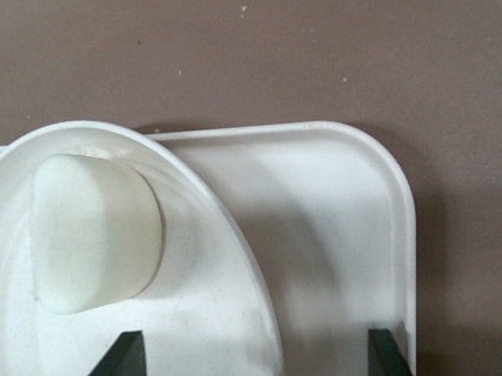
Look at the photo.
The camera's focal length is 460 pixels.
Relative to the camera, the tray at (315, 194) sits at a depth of 6.5 inches.
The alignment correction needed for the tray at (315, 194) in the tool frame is 0.8 inches right and 2.1 inches up.
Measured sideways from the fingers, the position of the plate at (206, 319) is 0.8 inches left.
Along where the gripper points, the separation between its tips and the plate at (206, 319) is 0.6 inches.
